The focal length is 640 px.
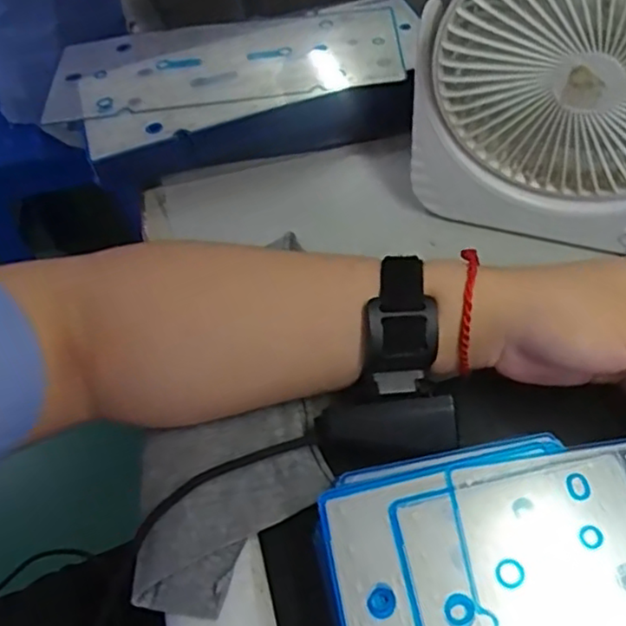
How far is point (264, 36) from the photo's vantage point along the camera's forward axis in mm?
555

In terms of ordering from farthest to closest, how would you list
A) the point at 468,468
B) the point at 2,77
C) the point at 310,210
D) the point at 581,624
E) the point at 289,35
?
the point at 2,77 → the point at 289,35 → the point at 310,210 → the point at 468,468 → the point at 581,624

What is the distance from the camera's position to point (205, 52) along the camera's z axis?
21.46 inches

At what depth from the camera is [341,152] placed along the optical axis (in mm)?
507

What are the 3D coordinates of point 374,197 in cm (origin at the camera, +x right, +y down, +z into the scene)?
(4.7, -8.5, 47.2)

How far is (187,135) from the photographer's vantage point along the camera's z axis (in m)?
0.489

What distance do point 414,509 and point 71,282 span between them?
0.692 feet

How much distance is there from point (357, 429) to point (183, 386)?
0.096 meters

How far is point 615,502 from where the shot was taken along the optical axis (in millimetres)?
275

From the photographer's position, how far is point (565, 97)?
0.343m

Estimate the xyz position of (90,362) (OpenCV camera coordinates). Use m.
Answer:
(-0.111, 0.026, 0.334)

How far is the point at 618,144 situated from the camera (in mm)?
355

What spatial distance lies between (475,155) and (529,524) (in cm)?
23.1

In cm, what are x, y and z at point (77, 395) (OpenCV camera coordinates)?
(-12.1, 4.4, 34.4)

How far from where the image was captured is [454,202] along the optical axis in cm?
43.7

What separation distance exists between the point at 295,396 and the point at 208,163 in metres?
0.241

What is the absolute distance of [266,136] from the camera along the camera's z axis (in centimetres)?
50.6

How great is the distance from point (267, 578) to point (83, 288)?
177mm

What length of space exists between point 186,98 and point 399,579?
0.393m

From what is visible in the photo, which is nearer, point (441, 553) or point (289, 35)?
point (441, 553)

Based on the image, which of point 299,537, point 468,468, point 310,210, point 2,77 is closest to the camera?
point 468,468

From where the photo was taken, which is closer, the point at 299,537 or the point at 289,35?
the point at 299,537
